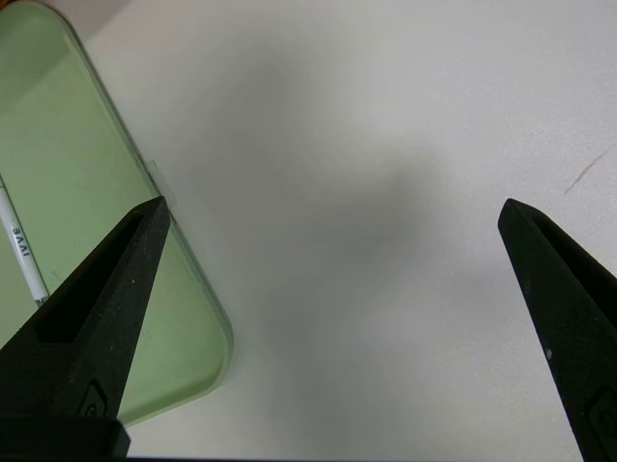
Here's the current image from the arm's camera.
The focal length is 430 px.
Between pixel (x=132, y=193) and pixel (x=580, y=346), the object deeper in the scene is pixel (x=132, y=193).
Between pixel (x=281, y=215) and pixel (x=24, y=179), the object deeper in the scene is pixel (x=24, y=179).
Between pixel (x=564, y=207) and pixel (x=258, y=377), the object deeper in the scene is pixel (x=258, y=377).
Pixel (x=579, y=326) is at a depth of 0.081 m.
The straight-line distance between pixel (x=579, y=326) and pixel (x=258, y=377) is 0.209 m.
Taking depth into account, pixel (x=132, y=193) and pixel (x=580, y=346) are 0.248 m apart.
